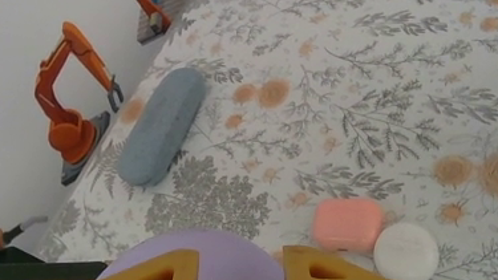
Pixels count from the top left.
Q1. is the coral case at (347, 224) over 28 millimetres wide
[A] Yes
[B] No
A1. A

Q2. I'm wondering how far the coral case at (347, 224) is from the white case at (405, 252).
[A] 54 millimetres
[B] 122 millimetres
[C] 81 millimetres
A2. A

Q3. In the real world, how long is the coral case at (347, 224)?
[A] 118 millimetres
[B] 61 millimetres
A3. B

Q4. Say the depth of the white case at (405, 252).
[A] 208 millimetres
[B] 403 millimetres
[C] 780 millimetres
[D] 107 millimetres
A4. B

